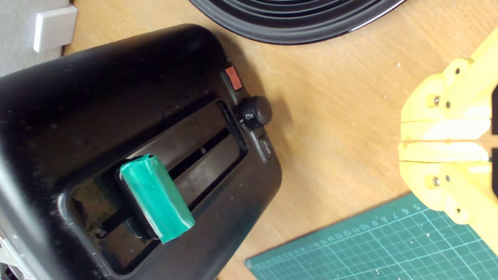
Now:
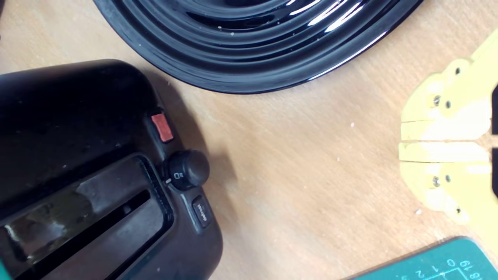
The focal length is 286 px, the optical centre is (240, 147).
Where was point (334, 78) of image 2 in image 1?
[382, 24]
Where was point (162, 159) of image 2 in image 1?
[235, 104]
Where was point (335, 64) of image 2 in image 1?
[381, 12]
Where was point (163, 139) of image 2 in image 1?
[235, 87]
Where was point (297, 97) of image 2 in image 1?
[348, 43]
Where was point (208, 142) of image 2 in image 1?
[267, 91]
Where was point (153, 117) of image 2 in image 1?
[226, 70]
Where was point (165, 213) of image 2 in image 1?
[241, 145]
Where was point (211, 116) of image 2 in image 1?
[269, 67]
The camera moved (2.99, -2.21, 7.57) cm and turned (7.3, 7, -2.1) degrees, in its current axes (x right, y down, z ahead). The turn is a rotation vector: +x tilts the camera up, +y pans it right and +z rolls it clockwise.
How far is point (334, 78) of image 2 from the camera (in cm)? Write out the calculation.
In image 1: (382, 24)
Lens distortion: small
With the camera's turn undone = (382, 24) rotated by (-7.3, -7, 2.1) degrees = (339, 74)
Parallax in x = 339 - 334 = 5 px, too small to triangulate
Estimated depth ~ 28.5 cm
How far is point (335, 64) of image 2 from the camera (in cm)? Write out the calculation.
In image 1: (381, 12)
Lens distortion: small
With the camera's turn undone = (381, 12) rotated by (-7.3, -7, 2.1) degrees = (338, 64)
Parallax in x = 338 - 335 = 3 px, too small to triangulate
Estimated depth ~ 26.9 cm
